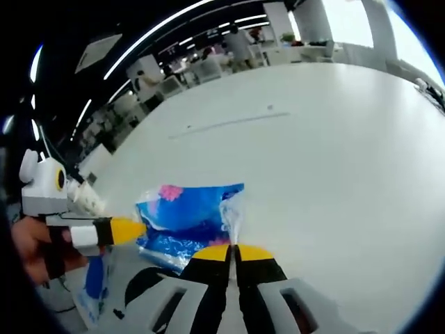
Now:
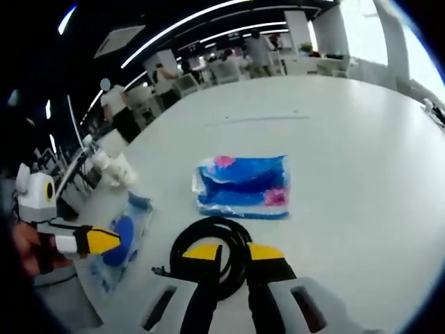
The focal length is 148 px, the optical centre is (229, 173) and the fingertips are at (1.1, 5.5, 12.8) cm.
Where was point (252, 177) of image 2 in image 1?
[198, 217]
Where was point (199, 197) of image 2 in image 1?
[138, 240]
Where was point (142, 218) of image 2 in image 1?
[107, 257]
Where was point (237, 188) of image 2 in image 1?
[176, 235]
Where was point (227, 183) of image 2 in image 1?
[164, 230]
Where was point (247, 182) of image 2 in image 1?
[189, 228]
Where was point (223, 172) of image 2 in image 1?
[164, 212]
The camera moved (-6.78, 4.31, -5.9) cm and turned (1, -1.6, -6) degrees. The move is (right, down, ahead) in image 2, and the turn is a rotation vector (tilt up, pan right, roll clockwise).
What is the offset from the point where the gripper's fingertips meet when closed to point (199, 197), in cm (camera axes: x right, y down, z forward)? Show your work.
Match in image 1: (138, 240)
Lens distortion: too large to triangulate
Estimated depth ≈ 20.7 cm
Right of the camera = (x - centre x) * depth / focal length = (199 - 229) * 20.7 / 148 = -4.2 cm
Down from the camera = (y - centre y) * depth / focal length = (197 - 173) * 20.7 / 148 = 3.4 cm
Offset = (right, down, depth) - fingertips = (-4.2, 3.4, 20.7) - (1.1, 5.5, 12.8) = (-5.3, -2.1, 7.9) cm
Between the fingers? no
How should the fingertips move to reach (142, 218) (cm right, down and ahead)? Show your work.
Match in image 1: (107, 257)
Lens distortion: too large to triangulate
Estimated depth ≈ 21.5 cm
Right of the camera ≈ -15.0 cm
Down from the camera ≈ 7.9 cm
Offset = (right, down, depth) - fingertips = (-15.0, 7.9, 21.5) - (1.1, 5.5, 12.8) = (-16.1, 2.4, 8.7) cm
Between the fingers? no
